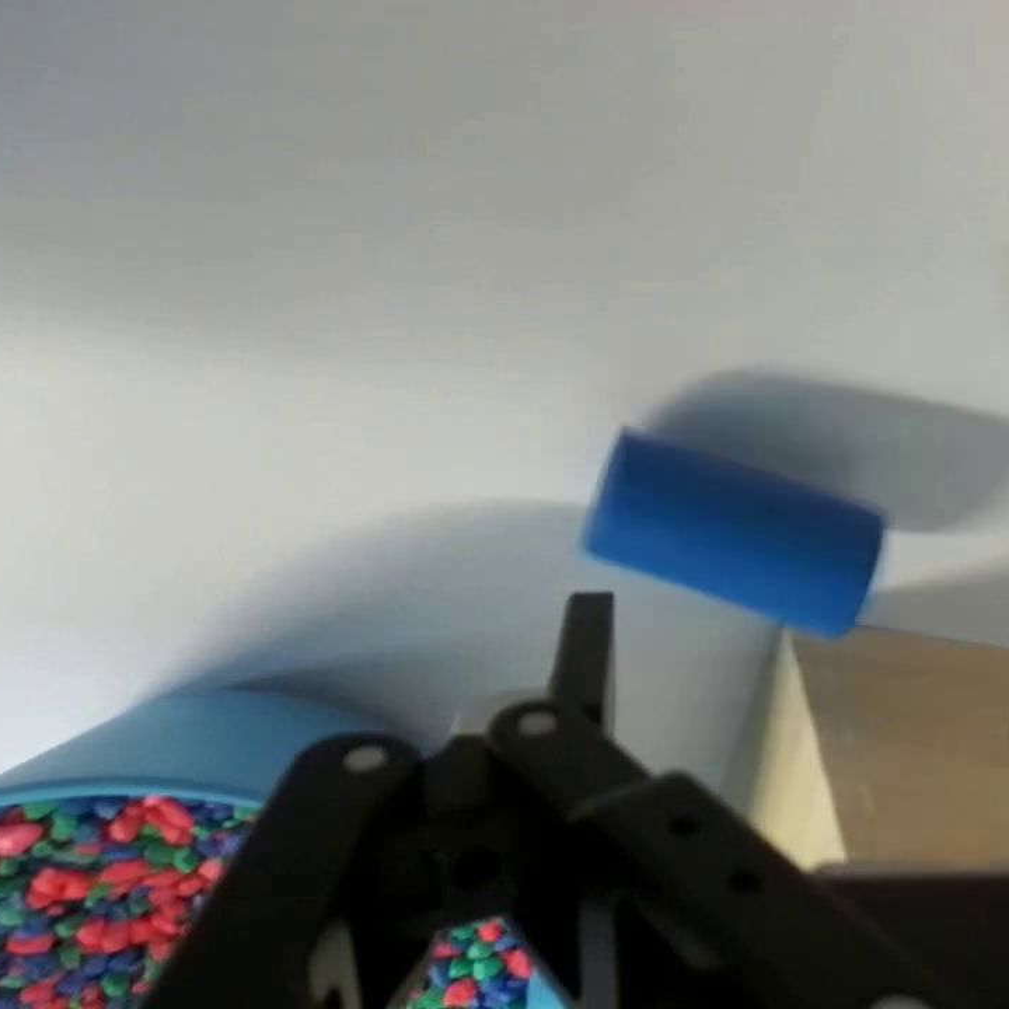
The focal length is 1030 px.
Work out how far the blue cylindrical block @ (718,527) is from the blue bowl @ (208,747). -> Around 4.7 in.
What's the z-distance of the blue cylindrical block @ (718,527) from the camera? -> About 9.0 in from the camera.
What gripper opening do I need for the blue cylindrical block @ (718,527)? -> The blue cylindrical block @ (718,527): about 1.2 in.
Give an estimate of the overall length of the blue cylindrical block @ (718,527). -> About 2.5 in.
